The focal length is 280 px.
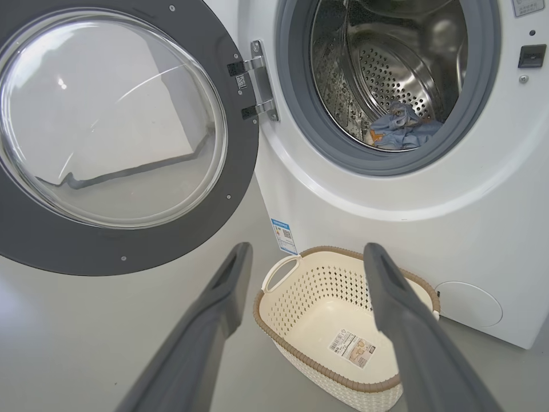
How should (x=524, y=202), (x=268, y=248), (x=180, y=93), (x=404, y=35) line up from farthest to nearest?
(x=268, y=248), (x=404, y=35), (x=180, y=93), (x=524, y=202)

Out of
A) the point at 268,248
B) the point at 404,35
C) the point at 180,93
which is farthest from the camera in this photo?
the point at 268,248

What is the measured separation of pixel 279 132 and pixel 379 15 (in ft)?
1.130

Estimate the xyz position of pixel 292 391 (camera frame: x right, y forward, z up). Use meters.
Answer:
(0.030, 0.464, -0.309)

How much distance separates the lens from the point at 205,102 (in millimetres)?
438

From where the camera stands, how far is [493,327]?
1.375 feet

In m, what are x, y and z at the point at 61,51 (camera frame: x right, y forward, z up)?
(-0.242, 0.327, 0.175)

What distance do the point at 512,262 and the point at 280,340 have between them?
0.340 metres

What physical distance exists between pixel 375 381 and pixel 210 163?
0.447 m

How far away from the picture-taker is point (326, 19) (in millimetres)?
551

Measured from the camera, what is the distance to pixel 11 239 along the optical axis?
0.362 meters

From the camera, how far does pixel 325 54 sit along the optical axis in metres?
0.613

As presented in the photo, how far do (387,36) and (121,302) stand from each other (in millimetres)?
922

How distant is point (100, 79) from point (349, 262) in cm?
48.7

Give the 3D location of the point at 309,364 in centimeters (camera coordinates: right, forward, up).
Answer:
(4.8, 38.6, -22.1)

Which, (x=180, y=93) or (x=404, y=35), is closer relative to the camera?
(x=180, y=93)

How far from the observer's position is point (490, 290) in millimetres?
388

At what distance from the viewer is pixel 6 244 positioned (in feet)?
1.180

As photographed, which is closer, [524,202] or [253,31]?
[524,202]

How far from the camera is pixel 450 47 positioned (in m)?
0.547

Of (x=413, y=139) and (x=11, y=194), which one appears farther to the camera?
(x=413, y=139)

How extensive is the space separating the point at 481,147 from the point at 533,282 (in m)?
0.196

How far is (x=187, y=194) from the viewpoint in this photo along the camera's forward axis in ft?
1.557
